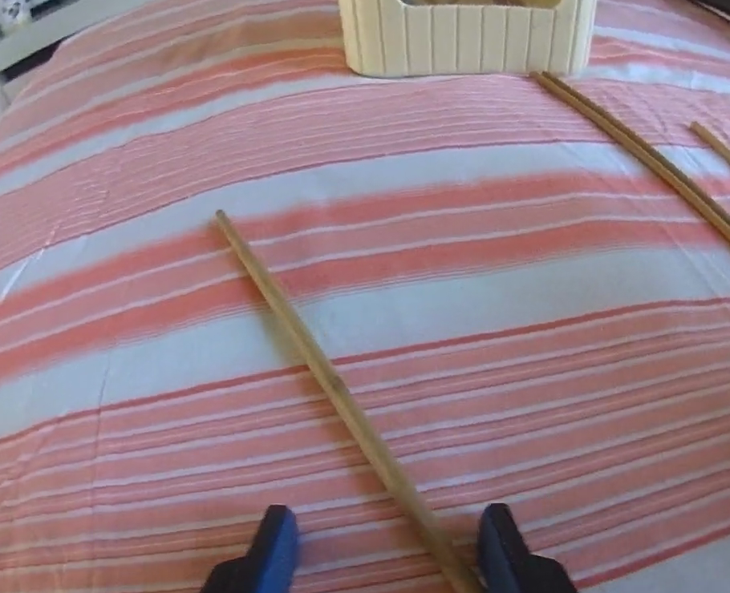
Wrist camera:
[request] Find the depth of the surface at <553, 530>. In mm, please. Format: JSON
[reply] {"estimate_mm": 110}
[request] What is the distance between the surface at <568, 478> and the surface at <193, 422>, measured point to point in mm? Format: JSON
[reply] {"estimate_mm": 110}
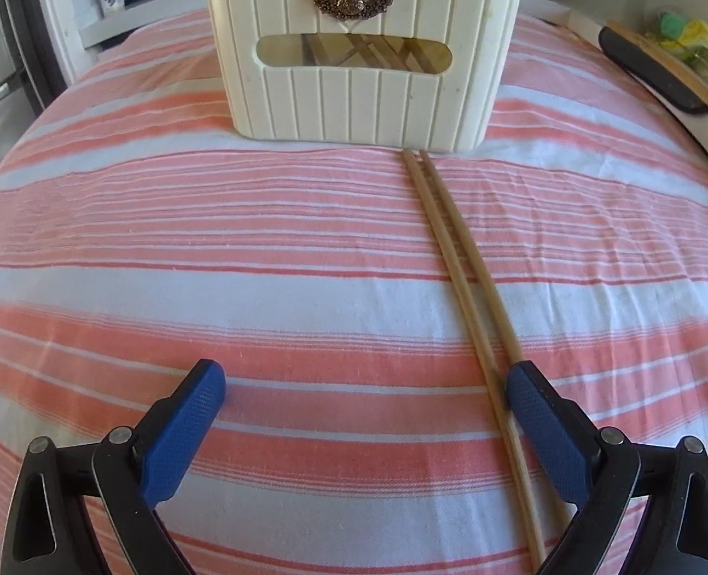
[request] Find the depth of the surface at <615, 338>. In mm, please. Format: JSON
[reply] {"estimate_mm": 117}
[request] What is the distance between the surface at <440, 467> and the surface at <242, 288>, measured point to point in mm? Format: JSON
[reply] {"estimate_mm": 99}
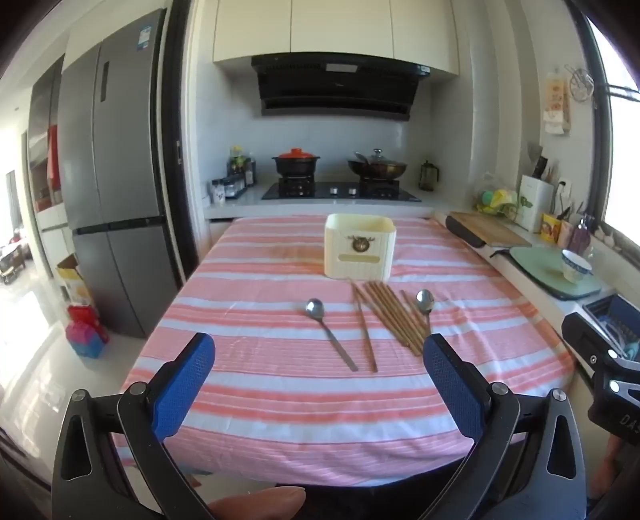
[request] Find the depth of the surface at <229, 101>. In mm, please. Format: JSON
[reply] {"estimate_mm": 1154}
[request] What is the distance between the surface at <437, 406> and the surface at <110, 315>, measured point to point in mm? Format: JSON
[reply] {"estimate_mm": 1823}
